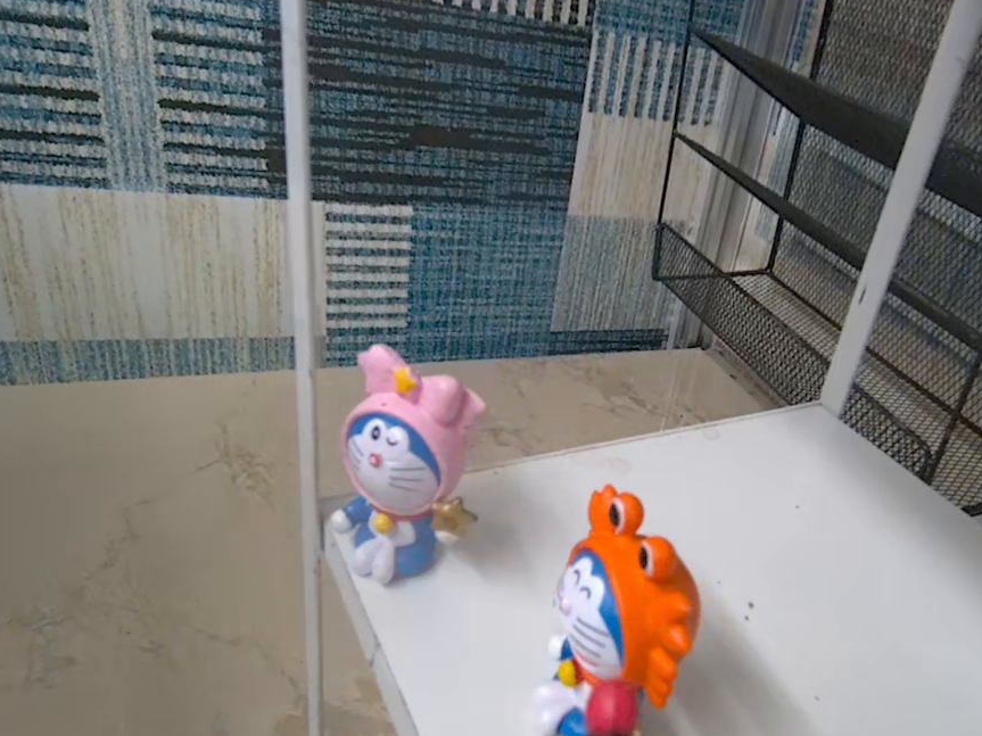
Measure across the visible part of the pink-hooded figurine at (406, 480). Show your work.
Actual size ≈ 4.9 cm
Endpoints: (390, 581), (424, 378)
Size in pixels = √((424 - 390)² + (581 - 378)²) = 206 px
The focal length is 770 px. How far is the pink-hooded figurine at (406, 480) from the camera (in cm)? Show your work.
Depth = focal length · actual size / size in pixels = 770 · 4.9 / 206 = 18.3 cm
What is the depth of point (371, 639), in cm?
17.9
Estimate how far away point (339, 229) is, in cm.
63.0
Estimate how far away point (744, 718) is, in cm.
17.5
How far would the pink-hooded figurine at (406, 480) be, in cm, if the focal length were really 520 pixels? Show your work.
Depth = focal length · actual size / size in pixels = 520 · 4.9 / 206 = 12.4 cm
